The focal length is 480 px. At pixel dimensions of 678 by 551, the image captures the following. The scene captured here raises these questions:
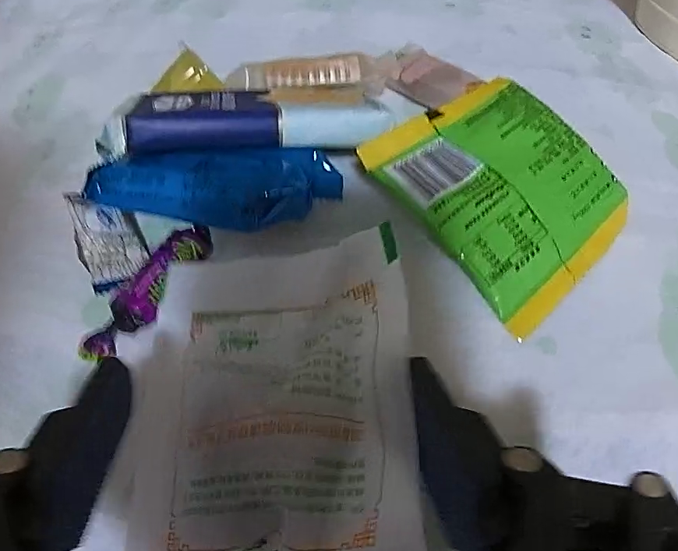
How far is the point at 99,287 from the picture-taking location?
0.555 ft

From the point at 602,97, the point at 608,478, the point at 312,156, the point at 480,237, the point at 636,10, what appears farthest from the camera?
the point at 636,10

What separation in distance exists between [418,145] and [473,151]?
2.2 cm

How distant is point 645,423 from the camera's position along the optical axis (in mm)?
129

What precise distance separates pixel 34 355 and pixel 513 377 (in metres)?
0.170

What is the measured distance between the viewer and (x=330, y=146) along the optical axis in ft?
0.596

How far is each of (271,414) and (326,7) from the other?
29.4cm

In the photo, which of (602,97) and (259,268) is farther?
(602,97)

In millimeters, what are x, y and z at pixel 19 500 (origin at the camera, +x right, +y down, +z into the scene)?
(-53, 41, 63)

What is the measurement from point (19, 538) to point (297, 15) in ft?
1.115

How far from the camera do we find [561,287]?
15.9 cm

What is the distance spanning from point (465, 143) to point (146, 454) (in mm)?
159

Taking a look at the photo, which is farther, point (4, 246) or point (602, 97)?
point (602, 97)

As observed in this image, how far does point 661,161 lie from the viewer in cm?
20.0

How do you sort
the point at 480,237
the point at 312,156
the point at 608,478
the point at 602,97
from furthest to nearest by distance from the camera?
the point at 602,97 → the point at 312,156 → the point at 480,237 → the point at 608,478

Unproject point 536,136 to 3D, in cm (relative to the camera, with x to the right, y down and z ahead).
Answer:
(8.2, -5.4, 17.7)

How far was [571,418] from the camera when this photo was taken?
0.439 feet

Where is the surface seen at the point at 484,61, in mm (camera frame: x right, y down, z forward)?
(90, -124, 256)

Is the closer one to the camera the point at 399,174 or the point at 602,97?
the point at 399,174

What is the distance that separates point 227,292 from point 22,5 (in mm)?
532

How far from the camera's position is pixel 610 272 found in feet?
0.539

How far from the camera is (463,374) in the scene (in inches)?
5.73

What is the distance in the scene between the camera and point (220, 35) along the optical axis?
297 mm
